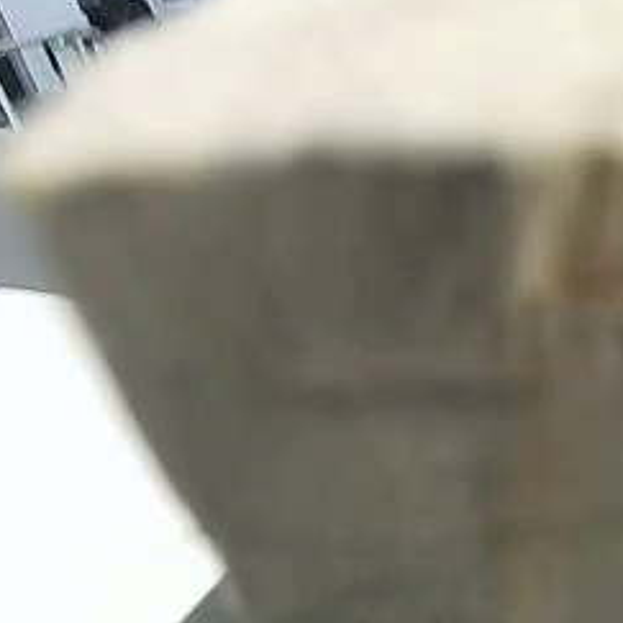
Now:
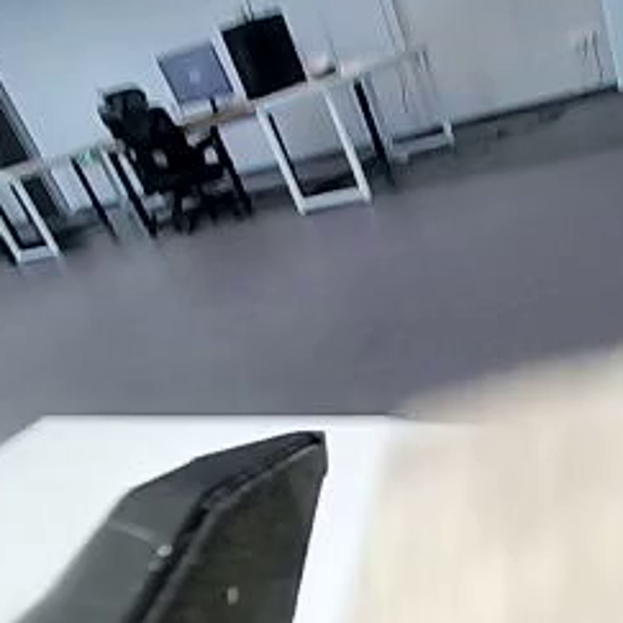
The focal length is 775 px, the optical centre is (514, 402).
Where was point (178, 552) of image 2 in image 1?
on the gripper
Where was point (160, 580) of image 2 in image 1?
on the gripper
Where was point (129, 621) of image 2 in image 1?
on the gripper
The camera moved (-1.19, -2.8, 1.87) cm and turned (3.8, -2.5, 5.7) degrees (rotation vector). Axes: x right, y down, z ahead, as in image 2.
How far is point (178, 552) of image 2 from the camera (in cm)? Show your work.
Same point in image 1: it moves with the camera, so can't triangulate
Depth: about 6.6 cm
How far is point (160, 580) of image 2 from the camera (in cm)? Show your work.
Same point in image 1: it moves with the camera, so can't triangulate
Depth: about 6.3 cm
